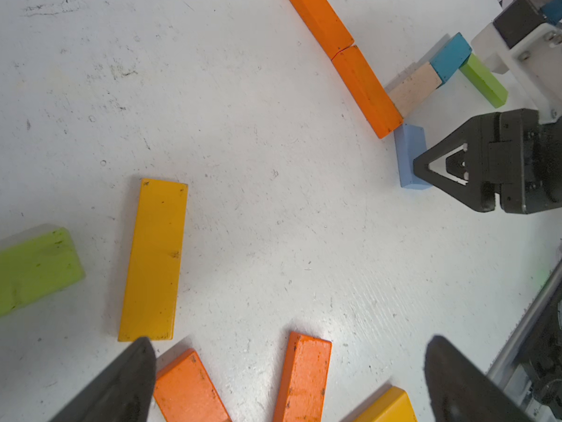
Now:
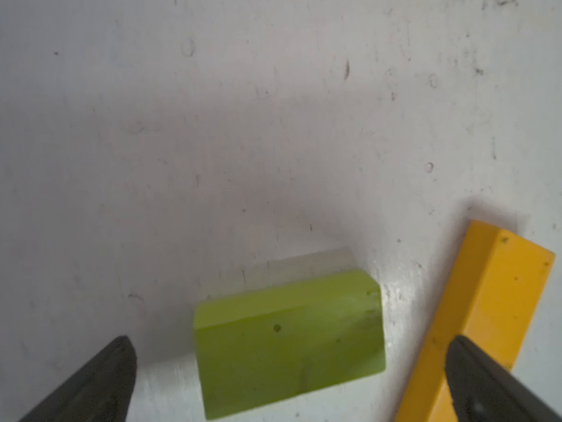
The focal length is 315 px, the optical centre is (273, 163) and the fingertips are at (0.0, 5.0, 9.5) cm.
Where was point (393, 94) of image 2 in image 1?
[65, 130]
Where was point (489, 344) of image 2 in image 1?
[158, 243]
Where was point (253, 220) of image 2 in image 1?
out of view
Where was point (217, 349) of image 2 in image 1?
out of view
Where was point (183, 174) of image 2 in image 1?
out of view
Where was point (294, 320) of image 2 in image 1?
[0, 259]
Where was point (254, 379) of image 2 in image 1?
out of view
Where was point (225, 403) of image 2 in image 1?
out of view
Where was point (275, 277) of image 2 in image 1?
out of view
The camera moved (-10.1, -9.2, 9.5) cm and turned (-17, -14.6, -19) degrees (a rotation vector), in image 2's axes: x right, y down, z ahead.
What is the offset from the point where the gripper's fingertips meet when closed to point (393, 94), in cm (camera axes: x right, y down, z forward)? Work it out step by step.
Same point in image 1: (65, 130)
Lens distortion: small
With the camera's turn undone = (65, 130) rotated by (17, 14.6, 19) degrees = (186, -13)
Parallax in x = 186 - 393 = -207 px
Pixels from centre = 186 - 273 = -87 px
Depth = (focal length · move right - pixels from centre · move ahead) / parallax = (315 · (-10.1) - (-87) · 9.5) / (-207) = (-3181.5 - (-826.5)) / (-207) = -2355 / (-207) = 11.4 cm
Right of the camera = (x - centre x) · depth / focal length = (393 - 273) · 11.4 / 315 = 4.3 cm
Down from the camera = (y - centre y) · depth / focal length = (94 - 163) · 11.4 / 315 = -2.5 cm
Offset = (right, down, depth) - fingertips = (4.3, -2.5, 11.4) - (0.0, 5.0, 9.5) = (4.3, -7.5, 1.9) cm
Between the fingers? no
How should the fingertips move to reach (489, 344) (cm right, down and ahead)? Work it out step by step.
Same point in image 1: (158, 243)
Lens distortion: small
With the camera's turn undone = (158, 243) rotated by (17, 14.6, 19) degrees = (240, 121)
Parallax in x = 240 - 489 = -249 px
Pixels from centre = 240 - 273 = -33 px
Depth = (focal length · move right - pixels from centre · move ahead) / parallax = (315 · (-10.1) - (-33) · 9.5) / (-249) = (-3181.5 - (-313.5)) / (-249) = -2868 / (-249) = 11.5 cm
Right of the camera ≈ 7.9 cm
Down from the camera ≈ 6.2 cm
Offset = (right, down, depth) - fingertips = (7.9, 6.2, 11.5) - (0.0, 5.0, 9.5) = (7.9, 1.2, 2.0) cm
Between the fingers? no
